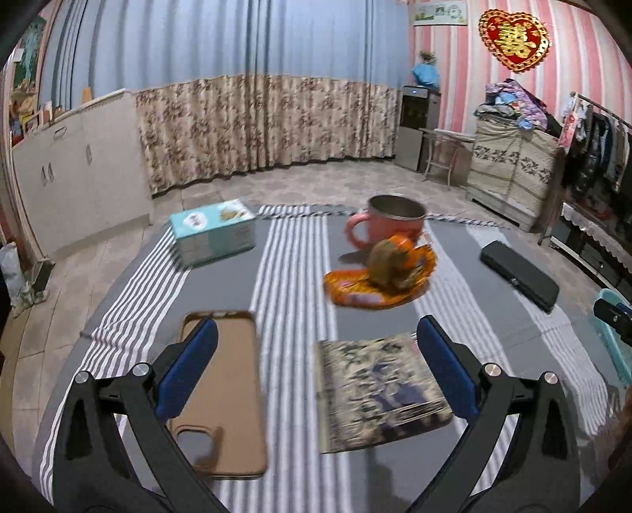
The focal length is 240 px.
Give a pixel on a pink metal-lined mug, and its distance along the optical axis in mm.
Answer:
(389,227), 272 mm

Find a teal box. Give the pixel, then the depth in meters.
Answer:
(213, 231), 0.282 meters

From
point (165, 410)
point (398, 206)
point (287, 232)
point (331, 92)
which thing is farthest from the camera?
point (331, 92)

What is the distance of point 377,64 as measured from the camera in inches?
82.25

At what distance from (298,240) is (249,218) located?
77mm

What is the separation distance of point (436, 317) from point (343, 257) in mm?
140

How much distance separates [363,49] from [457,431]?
2.980 m

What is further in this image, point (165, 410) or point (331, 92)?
point (331, 92)

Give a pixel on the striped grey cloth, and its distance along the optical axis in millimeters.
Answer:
(292, 268), 292 millimeters

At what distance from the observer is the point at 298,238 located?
348mm

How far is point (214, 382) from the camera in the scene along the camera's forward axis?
0.529 ft

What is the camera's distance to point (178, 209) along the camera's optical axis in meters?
1.549

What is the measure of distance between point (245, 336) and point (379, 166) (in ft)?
9.005

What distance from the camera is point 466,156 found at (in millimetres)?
2018

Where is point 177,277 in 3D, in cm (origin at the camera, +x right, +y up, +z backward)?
(-16.9, -3.2, -26.3)

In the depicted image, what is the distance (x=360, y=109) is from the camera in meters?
2.361

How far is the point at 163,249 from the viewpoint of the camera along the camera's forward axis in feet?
1.014

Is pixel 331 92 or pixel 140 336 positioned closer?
pixel 140 336

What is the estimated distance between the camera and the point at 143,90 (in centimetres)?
124.9

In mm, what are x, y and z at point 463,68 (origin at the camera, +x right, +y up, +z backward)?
(1622, 2007, -1735)
